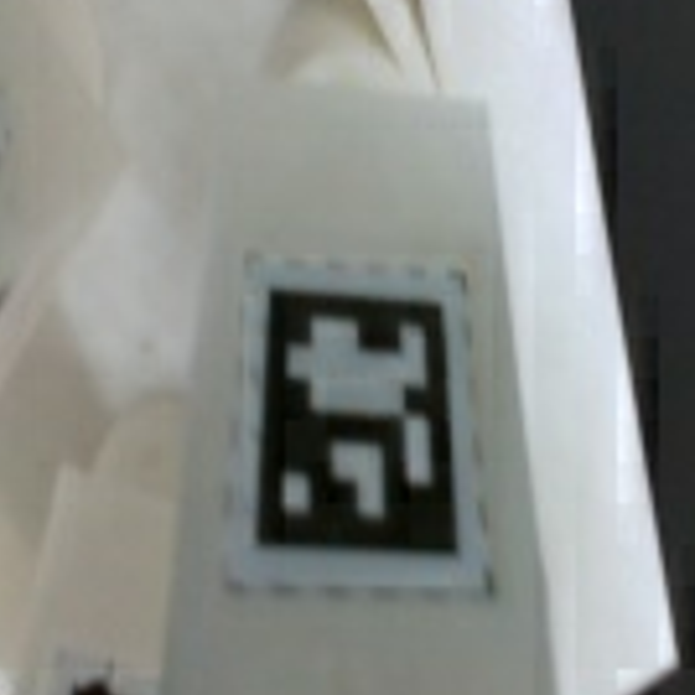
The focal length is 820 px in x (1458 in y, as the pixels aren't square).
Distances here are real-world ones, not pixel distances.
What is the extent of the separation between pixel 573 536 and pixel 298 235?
71mm

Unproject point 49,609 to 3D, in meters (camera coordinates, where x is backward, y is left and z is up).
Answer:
(-0.130, 0.045, -0.022)

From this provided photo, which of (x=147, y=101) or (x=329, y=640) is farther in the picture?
(x=147, y=101)

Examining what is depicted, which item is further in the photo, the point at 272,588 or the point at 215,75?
the point at 215,75

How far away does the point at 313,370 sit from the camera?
3.60 inches

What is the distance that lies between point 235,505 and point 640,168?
0.346 ft

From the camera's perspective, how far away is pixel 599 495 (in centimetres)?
14.3

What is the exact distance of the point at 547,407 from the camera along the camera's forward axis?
0.138 meters

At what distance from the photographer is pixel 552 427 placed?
0.139m

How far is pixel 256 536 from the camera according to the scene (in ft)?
0.270

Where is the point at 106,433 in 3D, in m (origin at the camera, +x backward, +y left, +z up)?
(-0.163, 0.046, -0.009)

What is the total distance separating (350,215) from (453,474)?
2.5cm

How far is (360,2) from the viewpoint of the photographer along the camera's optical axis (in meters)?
0.129

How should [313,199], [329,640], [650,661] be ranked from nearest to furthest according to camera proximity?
[329,640] < [313,199] < [650,661]

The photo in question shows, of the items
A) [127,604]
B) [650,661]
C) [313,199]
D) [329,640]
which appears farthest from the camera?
[650,661]

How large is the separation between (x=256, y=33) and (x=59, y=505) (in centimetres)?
5.4

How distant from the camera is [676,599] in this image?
0.617 feet

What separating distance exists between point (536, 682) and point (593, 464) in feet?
0.229

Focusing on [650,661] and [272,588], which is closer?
[272,588]

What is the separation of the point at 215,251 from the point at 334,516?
2.6 cm

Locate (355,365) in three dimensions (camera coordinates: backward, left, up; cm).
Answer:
(-9.2, -0.1, -0.1)

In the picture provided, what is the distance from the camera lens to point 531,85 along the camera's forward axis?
0.122 meters

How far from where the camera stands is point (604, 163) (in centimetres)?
15.7
